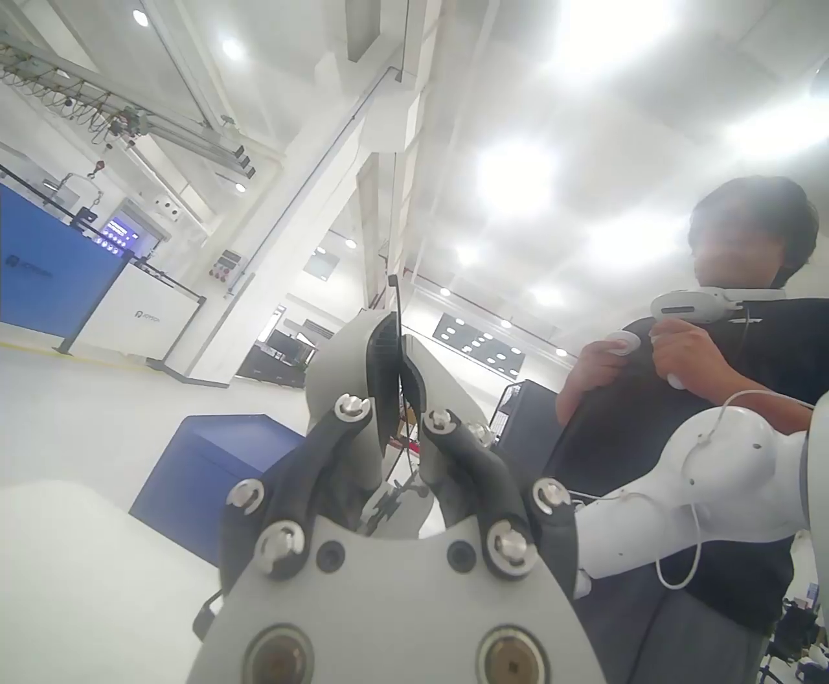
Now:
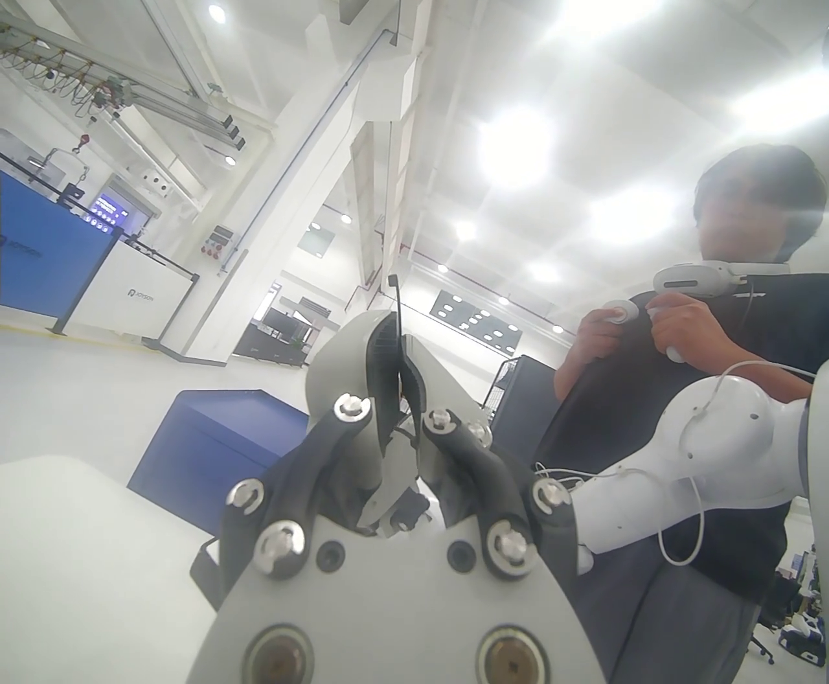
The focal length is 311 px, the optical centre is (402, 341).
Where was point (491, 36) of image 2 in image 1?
[491, 72]
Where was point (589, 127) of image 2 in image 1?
[586, 157]
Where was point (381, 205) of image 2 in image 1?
[385, 231]
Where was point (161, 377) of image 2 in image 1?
[164, 399]
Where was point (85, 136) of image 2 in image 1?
[101, 162]
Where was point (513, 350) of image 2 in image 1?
[516, 373]
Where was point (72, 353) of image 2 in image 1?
[77, 373]
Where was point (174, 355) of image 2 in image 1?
[177, 376]
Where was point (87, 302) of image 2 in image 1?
[94, 322]
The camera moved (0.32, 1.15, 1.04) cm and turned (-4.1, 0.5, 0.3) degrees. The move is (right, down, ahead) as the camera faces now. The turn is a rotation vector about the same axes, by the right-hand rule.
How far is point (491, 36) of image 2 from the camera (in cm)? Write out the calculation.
Match in image 1: (491, 72)
Lens distortion: too large to triangulate
Estimated depth ≈ 528.3 cm
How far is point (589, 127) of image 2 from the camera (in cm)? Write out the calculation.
Match in image 1: (586, 157)
Lens distortion: too large to triangulate
Estimated depth ≈ 576.1 cm
